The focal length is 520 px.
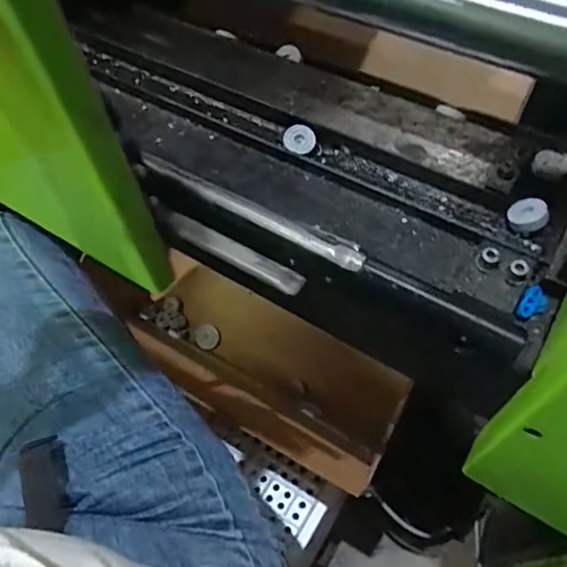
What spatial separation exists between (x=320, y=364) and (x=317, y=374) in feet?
0.093

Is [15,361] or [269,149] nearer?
[15,361]

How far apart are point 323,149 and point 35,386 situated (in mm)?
315

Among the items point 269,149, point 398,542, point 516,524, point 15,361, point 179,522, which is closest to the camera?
point 179,522

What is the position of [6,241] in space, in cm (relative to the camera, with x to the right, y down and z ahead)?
(-23.3, -3.5, 44.1)

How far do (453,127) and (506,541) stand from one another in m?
0.790

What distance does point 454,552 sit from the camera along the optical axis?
1011 millimetres

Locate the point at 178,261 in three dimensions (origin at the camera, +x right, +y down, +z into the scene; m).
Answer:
(-0.179, -0.037, 0.893)

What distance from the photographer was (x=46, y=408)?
0.383 m

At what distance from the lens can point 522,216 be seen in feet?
1.411

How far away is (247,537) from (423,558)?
31.26 inches

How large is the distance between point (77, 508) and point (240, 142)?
1.103 ft

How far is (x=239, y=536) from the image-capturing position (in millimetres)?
367

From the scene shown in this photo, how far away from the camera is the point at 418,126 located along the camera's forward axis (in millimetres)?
470

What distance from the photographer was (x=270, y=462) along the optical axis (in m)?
0.817

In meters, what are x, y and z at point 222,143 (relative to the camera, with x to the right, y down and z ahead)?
(-0.058, -0.134, 0.502)

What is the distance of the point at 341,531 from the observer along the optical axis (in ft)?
3.414

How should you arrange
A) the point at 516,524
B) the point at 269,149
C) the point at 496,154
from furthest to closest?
the point at 516,524 → the point at 269,149 → the point at 496,154

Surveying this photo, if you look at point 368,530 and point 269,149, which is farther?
point 368,530

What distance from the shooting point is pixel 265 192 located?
1.566ft

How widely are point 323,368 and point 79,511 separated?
0.711m

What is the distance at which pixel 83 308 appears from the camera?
440 mm
